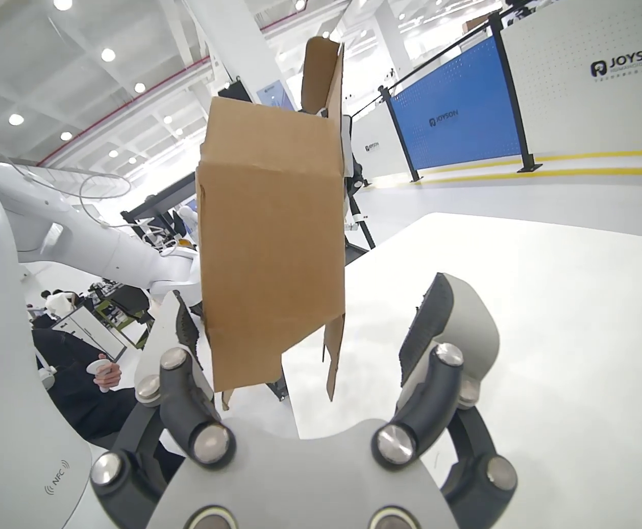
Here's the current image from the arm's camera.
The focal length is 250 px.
Looking through the camera, the carton at (270, 235) is about 12.7 centimetres away.
Comparing point (500, 392) with point (388, 350), the nearer to the camera is point (500, 392).
Looking through the camera, point (142, 419) is about 7.0 centimetres away.
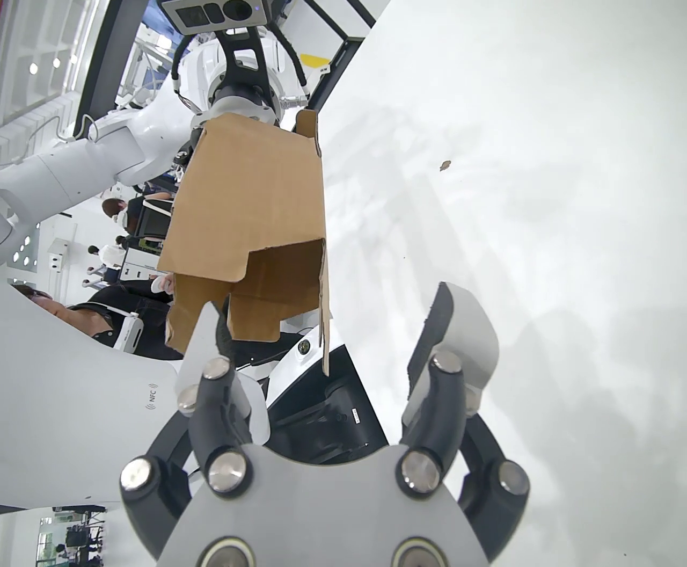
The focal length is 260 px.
Looking through the camera, the tiny brown scrap at (444, 167) is about 30.4 centimetres away.
Comparing the carton at (253, 198) with point (589, 84), the nearer to the camera is the carton at (253, 198).
Looking through the camera, point (477, 105) is about 28.6 centimetres away.
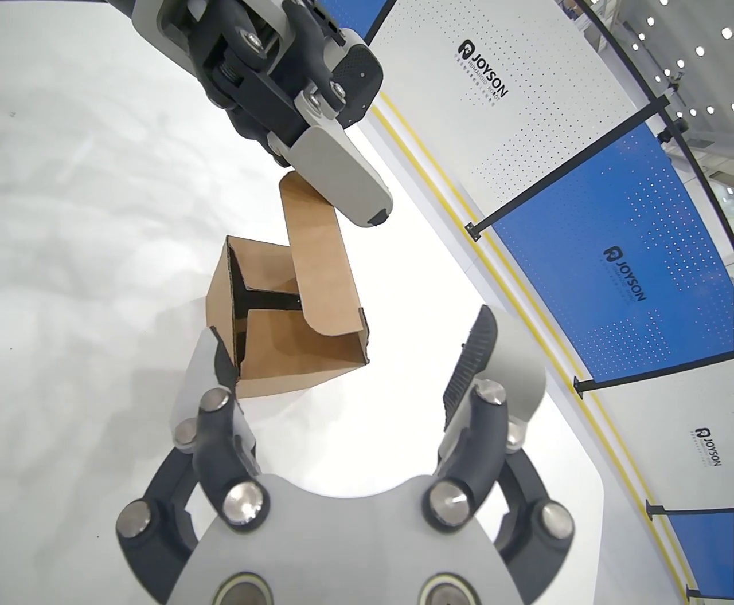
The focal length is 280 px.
Looking through the camera, point (393, 99) is about 205.5 centimetres away.
Comparing point (178, 327) with point (526, 256), the nearer to the camera is point (178, 327).
Looking through the camera, point (193, 101) is about 28.4 centimetres away.
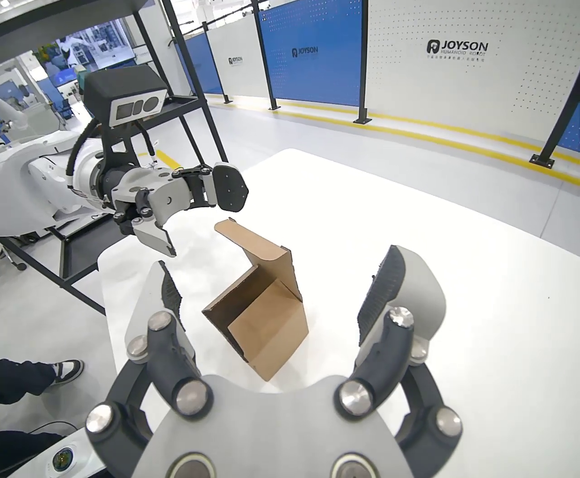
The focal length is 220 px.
Looking through the camera, the carton at (265, 313) is about 21.9 centimetres away.
Comparing point (362, 38) with point (147, 377), the nearer to the camera is point (147, 377).
Looking through the camera, point (462, 163) is about 148.6 centimetres away.
